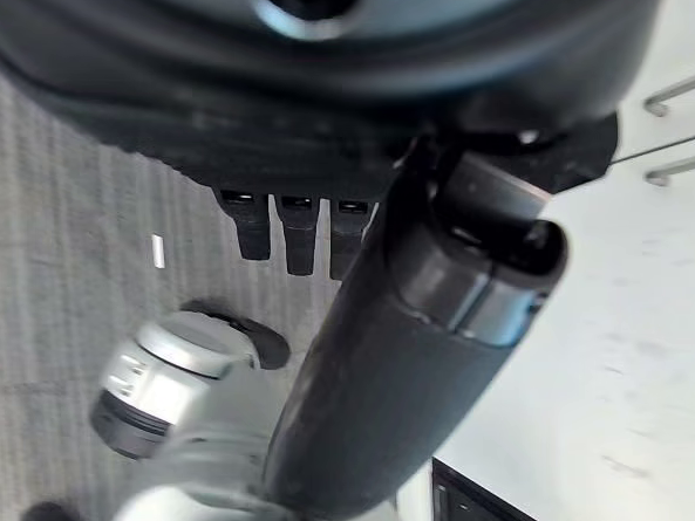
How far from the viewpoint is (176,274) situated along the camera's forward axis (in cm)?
57.7

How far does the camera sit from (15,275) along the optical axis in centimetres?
50.9

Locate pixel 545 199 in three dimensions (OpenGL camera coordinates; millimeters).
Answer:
(30, 9, -53)

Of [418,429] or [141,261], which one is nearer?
[418,429]

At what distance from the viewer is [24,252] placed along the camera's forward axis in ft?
1.693

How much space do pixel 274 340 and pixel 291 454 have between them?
551mm

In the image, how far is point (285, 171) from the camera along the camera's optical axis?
0.072 meters

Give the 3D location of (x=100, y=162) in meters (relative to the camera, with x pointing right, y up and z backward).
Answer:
(-0.373, 0.147, -0.558)

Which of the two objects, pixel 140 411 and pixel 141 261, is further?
pixel 141 261

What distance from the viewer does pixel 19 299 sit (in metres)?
0.506

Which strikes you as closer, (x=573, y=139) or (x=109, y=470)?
(x=573, y=139)

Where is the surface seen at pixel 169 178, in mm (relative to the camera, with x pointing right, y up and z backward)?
(-284, 130, -586)

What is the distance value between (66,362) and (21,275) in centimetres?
13.6

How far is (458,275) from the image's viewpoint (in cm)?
4.8

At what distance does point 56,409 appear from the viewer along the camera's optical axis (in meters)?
0.512

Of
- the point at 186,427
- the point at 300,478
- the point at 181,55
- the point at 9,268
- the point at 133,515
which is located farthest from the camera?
the point at 9,268

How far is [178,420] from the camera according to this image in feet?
0.675

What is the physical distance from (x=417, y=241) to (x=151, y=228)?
2.009 feet

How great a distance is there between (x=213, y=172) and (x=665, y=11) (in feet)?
1.383

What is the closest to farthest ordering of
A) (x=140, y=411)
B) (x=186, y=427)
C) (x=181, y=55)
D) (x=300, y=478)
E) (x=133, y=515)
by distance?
(x=181, y=55) → (x=300, y=478) → (x=133, y=515) → (x=186, y=427) → (x=140, y=411)

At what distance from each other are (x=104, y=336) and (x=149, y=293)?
87mm

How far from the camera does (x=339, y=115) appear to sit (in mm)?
51

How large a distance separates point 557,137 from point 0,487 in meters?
0.751
